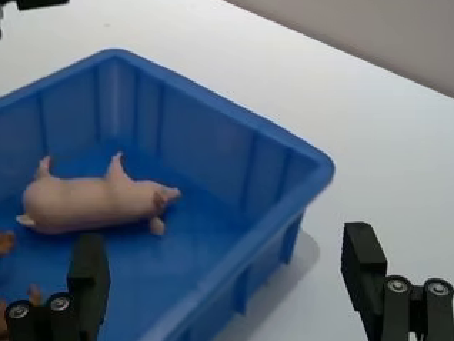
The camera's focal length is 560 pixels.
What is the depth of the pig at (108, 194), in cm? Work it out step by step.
Actual size ≈ 9.6 cm
Edges: (23, 194), (180, 194)
Size in pixels = 180 − 23 = 157 px
Distance = focal length × actual size ÷ size in pixels = 560 × 9.6 ÷ 157 = 34.2 cm
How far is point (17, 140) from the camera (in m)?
0.34
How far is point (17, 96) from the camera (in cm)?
33.4
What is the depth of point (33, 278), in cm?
31.1
